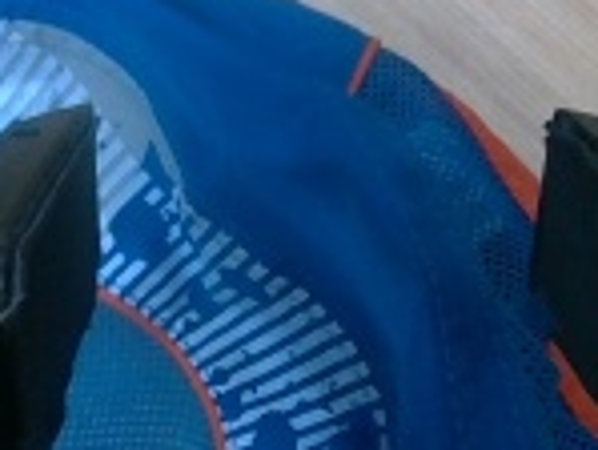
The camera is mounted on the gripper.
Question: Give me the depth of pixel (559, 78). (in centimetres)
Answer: 21.5

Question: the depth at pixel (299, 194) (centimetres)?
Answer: 12.4

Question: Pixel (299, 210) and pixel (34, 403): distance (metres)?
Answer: 0.058

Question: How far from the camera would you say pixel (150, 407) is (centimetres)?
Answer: 17.5

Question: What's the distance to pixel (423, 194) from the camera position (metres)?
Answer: 0.120

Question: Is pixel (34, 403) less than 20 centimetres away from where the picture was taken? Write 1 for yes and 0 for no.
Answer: 1

